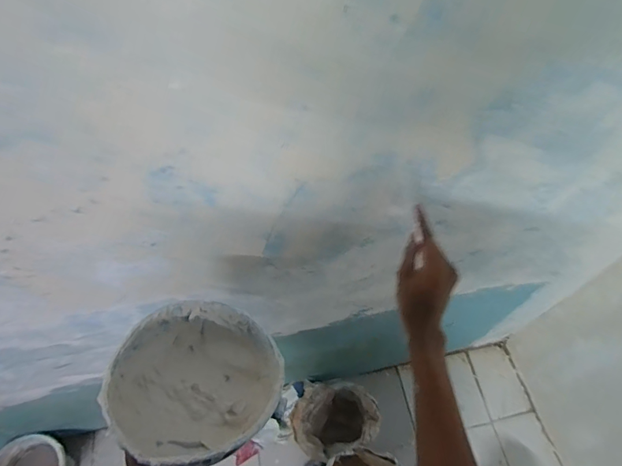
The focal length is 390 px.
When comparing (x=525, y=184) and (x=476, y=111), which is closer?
(x=476, y=111)

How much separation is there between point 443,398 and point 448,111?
34.5 cm

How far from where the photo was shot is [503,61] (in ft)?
1.301

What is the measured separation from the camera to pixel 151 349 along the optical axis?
0.510 metres

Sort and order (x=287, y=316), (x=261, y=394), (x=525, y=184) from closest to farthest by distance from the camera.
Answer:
(x=261, y=394) < (x=525, y=184) < (x=287, y=316)

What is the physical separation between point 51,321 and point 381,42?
2.450 ft

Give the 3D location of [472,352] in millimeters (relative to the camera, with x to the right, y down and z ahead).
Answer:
(710, 523, 1668)

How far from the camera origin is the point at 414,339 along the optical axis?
485 mm

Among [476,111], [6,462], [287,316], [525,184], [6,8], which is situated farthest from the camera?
[6,462]

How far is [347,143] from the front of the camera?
1.544 feet

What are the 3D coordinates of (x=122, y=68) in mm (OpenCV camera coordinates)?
(-167, -147, 363)

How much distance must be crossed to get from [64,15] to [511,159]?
0.536m

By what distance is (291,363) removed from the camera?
1.420 meters

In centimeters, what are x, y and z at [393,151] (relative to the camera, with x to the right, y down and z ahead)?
(10.7, -10.5, 50.3)

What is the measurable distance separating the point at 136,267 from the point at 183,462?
0.331 meters

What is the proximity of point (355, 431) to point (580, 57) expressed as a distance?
1.473 metres

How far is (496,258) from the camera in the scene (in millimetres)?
859

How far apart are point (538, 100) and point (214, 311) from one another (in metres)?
0.483

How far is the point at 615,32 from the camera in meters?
0.387

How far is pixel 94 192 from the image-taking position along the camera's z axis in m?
0.472

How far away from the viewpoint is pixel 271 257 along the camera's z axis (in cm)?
66.0

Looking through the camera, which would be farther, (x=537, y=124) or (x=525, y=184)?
(x=525, y=184)
